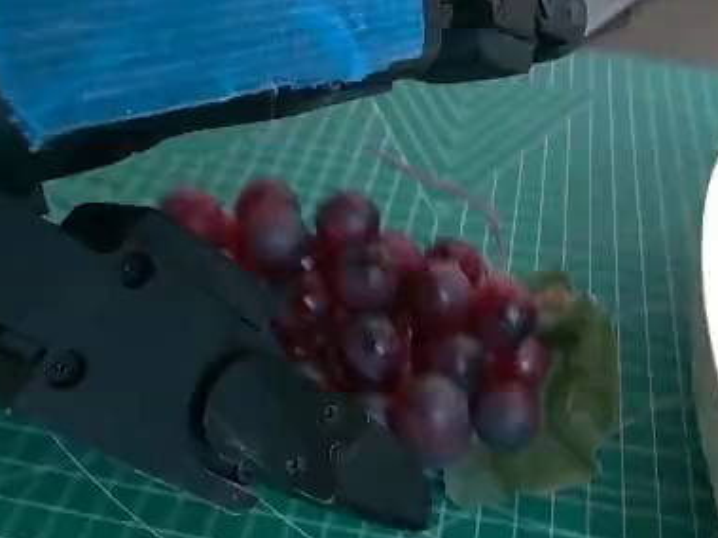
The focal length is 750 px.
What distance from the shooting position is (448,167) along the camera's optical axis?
30.8cm

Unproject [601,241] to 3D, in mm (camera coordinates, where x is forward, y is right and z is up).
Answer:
(278, 93, 11)

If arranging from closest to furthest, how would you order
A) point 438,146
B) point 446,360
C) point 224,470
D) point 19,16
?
point 19,16 → point 224,470 → point 446,360 → point 438,146

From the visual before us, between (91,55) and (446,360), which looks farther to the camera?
(446,360)

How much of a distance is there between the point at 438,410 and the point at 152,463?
0.087 meters

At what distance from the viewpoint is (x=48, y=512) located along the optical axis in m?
0.195

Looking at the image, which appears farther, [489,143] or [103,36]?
[489,143]

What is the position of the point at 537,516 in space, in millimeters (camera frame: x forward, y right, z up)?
(196, 47, -65)

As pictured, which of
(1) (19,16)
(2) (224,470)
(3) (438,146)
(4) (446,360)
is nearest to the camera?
(1) (19,16)

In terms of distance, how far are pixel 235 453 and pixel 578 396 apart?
128mm

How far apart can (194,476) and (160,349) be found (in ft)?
0.053

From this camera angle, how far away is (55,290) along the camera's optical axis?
79mm

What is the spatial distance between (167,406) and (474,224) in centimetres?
20.6

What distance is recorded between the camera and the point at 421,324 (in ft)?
0.596

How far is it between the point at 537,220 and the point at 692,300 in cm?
6.5

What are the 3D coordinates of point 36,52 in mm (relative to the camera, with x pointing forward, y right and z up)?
(56, -24, 16)

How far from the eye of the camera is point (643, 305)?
25.4 cm

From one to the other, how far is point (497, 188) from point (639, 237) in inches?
2.35

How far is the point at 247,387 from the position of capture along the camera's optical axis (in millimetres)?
94

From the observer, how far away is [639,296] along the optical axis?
25.8 centimetres

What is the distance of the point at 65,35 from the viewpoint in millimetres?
57

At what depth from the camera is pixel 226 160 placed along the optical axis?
30.5cm

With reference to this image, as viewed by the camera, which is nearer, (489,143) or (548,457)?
(548,457)
